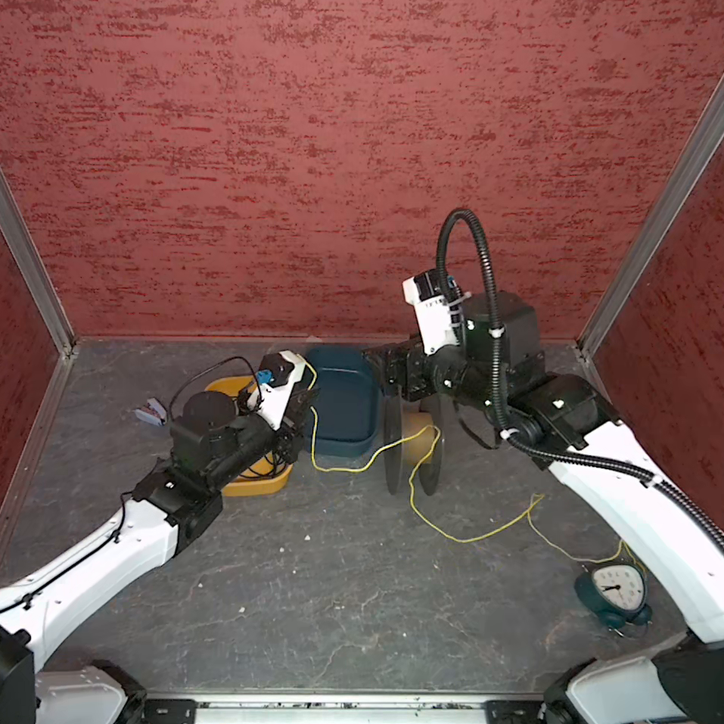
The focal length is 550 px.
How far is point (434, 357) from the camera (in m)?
0.624
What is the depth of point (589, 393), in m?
0.508
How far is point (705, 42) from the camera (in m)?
0.803
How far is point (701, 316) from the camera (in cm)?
92.8
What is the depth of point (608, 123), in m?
0.889
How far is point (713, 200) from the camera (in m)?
0.906
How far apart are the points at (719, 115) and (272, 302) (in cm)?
82.4
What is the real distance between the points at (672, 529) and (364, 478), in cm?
59.6
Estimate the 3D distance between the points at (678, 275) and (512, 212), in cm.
31.5
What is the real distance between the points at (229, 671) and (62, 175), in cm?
87.4
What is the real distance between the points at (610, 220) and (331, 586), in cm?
84.5
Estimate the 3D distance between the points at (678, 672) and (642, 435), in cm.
74.5
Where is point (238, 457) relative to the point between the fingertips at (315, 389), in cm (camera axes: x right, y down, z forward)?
-9.3, 8.2, -10.3
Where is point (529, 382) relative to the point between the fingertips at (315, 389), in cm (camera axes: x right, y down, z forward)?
20.6, -0.5, -21.8
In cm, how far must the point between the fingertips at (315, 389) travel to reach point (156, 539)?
30.4
